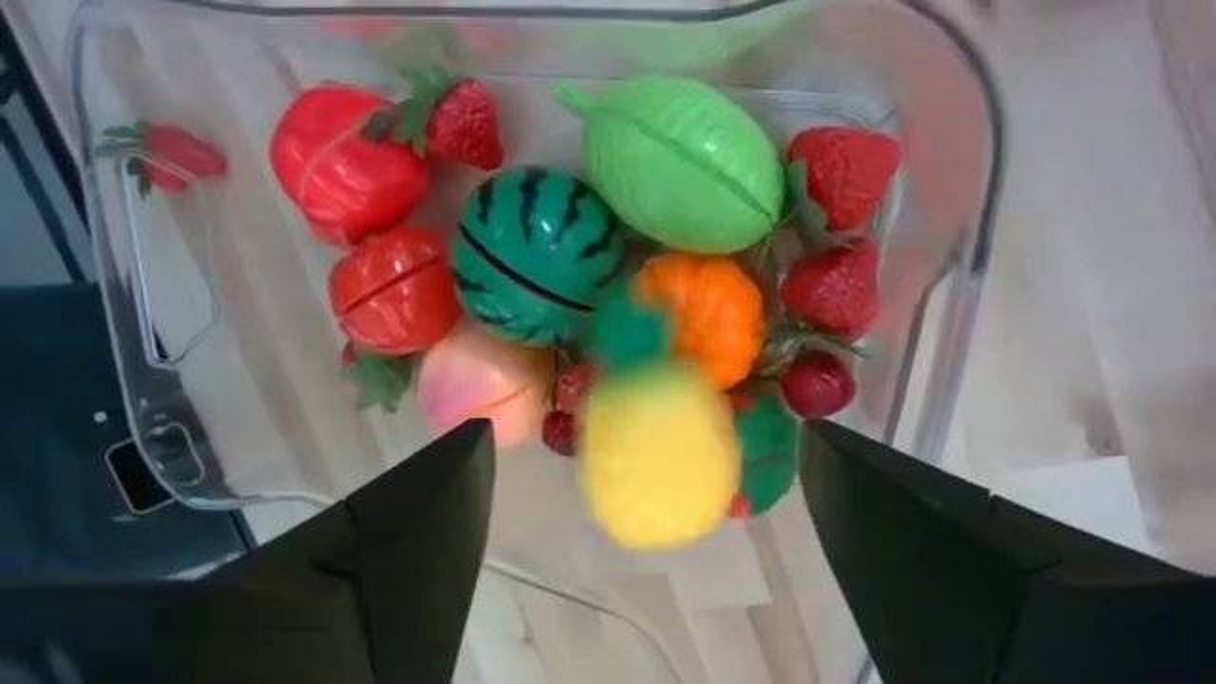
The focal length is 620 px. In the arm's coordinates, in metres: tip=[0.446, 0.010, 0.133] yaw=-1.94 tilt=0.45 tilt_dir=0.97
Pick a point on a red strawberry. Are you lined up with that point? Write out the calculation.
Red strawberry: pixel (829, 285)
Where the gripper would land: (783, 321)
Offset right in the image ≈ 0.014 m
Offset up in the image ≈ 0.014 m
Image right, in the arm's axes = (cos(yaw), sin(yaw)) = (cos(-1.94), sin(-1.94)) = (-0.361, -0.933)
Image up, in the arm's axes = (-sin(yaw), cos(yaw)) = (0.933, -0.361)
Move = offset right * image right + offset up * image up = 0.014 * (-0.361, -0.933) + 0.014 * (0.933, -0.361) = (0.008, -0.018) m
New position = tip + move = (0.446, 0.010) + (0.008, -0.018) = (0.454, -0.008) m
Distance to move = sqrt(0.008^2 + (-0.018)^2) = 0.01970 m
Lined up (within 0.02 m)? 0.01970 < 0.02, so yes
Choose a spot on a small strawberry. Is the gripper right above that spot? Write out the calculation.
Small strawberry: pixel (559, 420)
Where the gripper would land: (783, 321)
Offset right in the image ≈ -0.081 m
Offset up in the image ≈ -0.048 m
Image right, in the arm's axes = (cos(yaw), sin(yaw)) = (cos(-1.94), sin(-1.94)) = (-0.361, -0.933)
Image up, in the arm's axes = (-sin(yaw), cos(yaw)) = (0.933, -0.361)
Move = offset right * image right + offset up * image up = -0.081 * (-0.361, -0.933) + (-0.048) * (0.933, -0.361) = (-0.016, 0.093) m
New position = tip + move = (0.446, 0.010) + (-0.016, 0.093) = (0.430, 0.103) m
Distance to move = sqrt((-0.016)^2 + 0.093^2) = 0.094 m
Lined up (within 0.02 m)? 0.094 >= 0.02, so no
